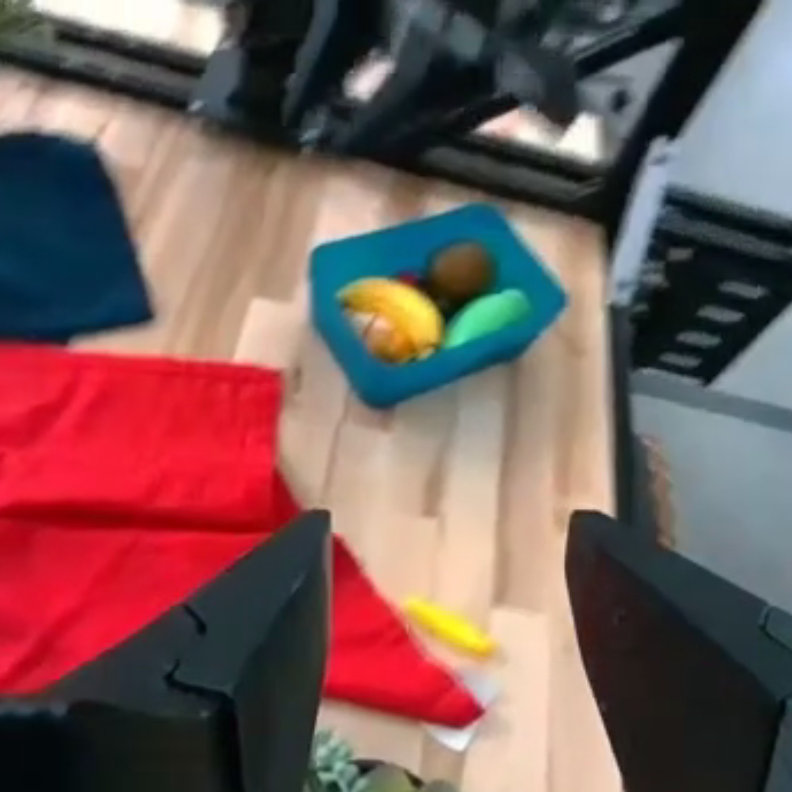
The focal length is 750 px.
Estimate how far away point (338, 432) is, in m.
0.570
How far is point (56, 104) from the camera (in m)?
0.691
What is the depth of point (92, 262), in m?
0.595
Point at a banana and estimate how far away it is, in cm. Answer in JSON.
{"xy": [377, 297], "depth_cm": 59.5}
